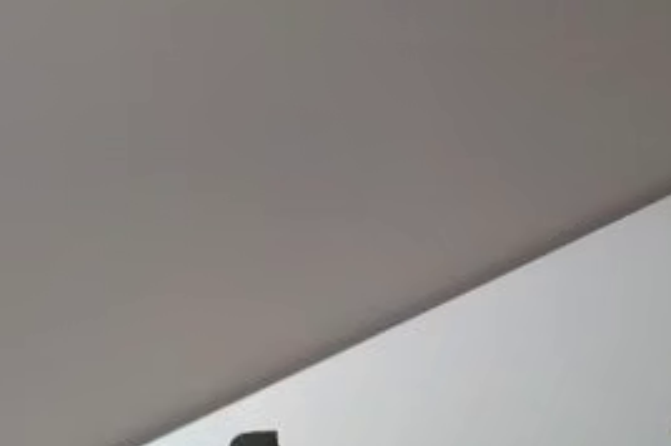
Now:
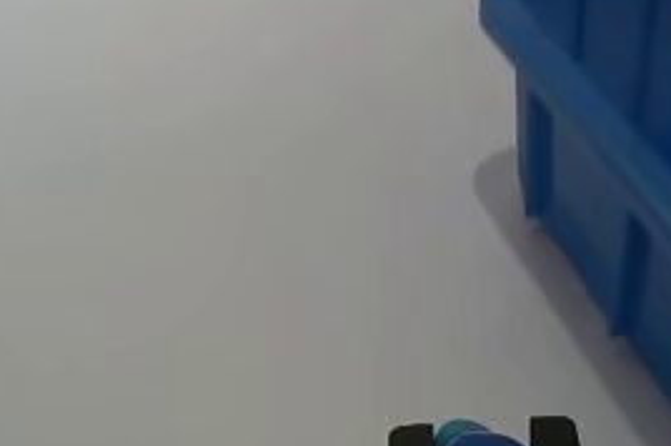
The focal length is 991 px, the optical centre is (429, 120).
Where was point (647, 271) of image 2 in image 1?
out of view
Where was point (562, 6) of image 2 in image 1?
out of view
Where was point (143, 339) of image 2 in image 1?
out of view
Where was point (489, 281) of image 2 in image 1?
out of view
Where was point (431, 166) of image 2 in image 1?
out of view
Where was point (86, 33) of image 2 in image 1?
out of view
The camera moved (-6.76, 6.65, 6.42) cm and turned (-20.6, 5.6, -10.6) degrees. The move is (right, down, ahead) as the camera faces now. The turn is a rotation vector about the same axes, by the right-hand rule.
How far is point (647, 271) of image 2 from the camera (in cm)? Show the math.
In image 1: out of view, so can't triangulate
Estimated depth ≈ 22.6 cm
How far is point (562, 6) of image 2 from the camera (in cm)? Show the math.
In image 1: out of view, so can't triangulate
Estimated depth ≈ 25.7 cm
